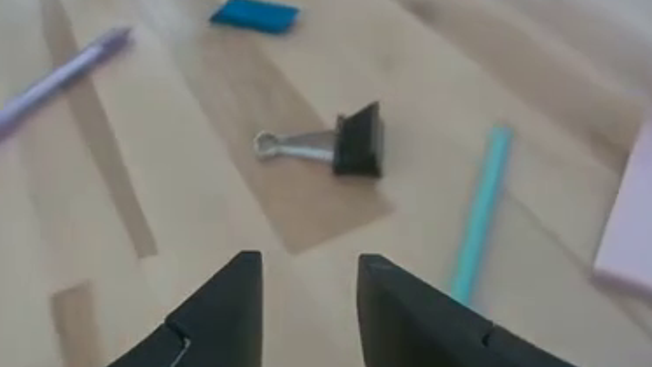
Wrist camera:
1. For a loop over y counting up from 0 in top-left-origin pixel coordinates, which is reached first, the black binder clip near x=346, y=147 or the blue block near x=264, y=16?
The blue block
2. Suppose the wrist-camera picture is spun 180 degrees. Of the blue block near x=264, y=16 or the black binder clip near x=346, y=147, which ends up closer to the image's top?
The black binder clip
